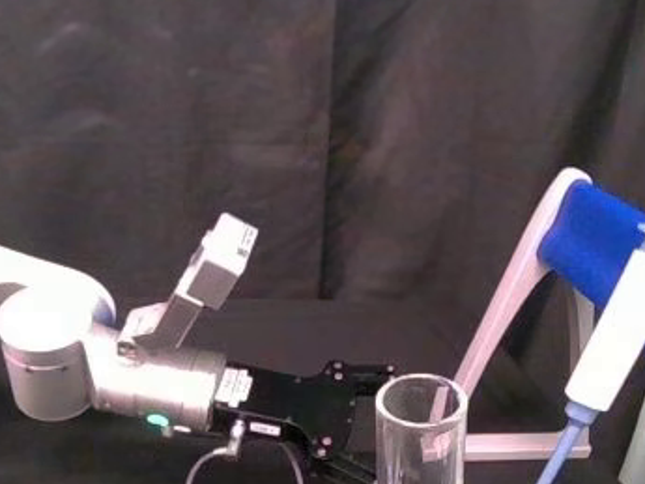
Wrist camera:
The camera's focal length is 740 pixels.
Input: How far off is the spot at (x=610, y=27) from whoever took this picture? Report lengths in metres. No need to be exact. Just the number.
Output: 0.89
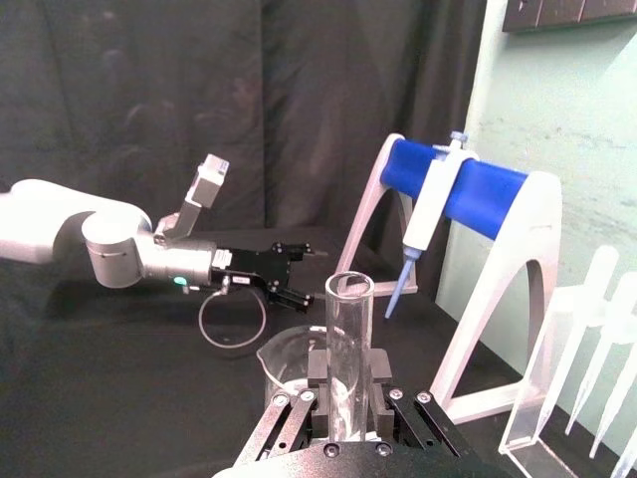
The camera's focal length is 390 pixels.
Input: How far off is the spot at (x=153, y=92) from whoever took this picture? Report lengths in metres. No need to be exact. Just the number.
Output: 0.77
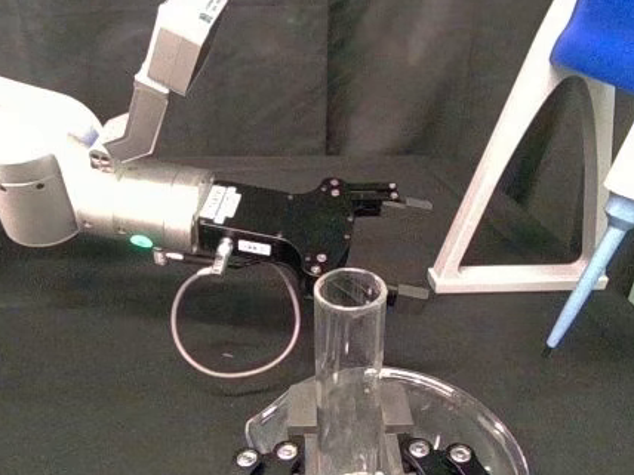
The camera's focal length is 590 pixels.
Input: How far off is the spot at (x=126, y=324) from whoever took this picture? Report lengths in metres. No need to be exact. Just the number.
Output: 0.45
